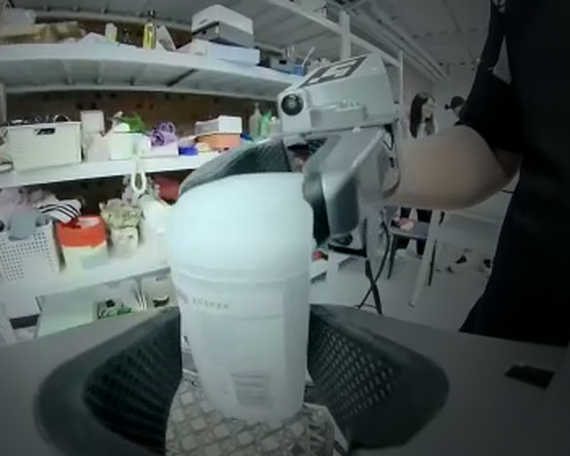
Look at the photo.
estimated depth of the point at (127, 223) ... 964 millimeters
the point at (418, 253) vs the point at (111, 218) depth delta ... 1553 millimeters
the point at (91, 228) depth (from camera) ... 745 millimeters
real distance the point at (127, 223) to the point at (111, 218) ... 78 millimeters
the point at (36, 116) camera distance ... 809 millimeters
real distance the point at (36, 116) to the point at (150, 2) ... 878 millimeters
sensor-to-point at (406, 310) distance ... 1695 millimeters
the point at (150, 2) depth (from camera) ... 821 millimeters
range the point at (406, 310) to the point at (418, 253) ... 992 millimeters
